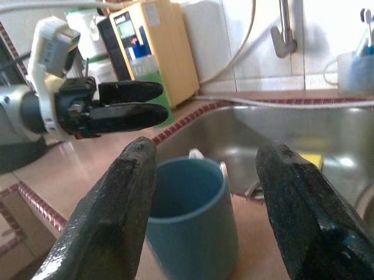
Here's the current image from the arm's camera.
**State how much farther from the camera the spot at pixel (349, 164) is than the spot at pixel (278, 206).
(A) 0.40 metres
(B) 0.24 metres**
(A) 0.40 metres

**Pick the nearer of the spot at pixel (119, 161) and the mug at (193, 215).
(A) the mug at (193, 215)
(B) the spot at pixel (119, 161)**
(B) the spot at pixel (119, 161)

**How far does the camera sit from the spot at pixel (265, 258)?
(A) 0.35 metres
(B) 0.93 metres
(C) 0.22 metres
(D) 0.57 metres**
(C) 0.22 metres

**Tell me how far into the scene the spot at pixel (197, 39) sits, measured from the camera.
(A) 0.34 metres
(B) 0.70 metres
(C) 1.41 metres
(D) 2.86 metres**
(B) 0.70 metres

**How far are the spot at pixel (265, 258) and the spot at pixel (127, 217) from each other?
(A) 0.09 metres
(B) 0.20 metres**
(B) 0.20 metres

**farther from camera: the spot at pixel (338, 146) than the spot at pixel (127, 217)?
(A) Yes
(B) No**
(A) Yes

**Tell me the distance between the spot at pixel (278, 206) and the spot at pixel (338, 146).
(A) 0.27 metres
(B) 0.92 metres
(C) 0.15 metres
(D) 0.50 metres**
(D) 0.50 metres

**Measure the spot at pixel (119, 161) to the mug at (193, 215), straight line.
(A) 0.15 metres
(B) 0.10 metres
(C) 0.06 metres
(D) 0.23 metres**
(B) 0.10 metres

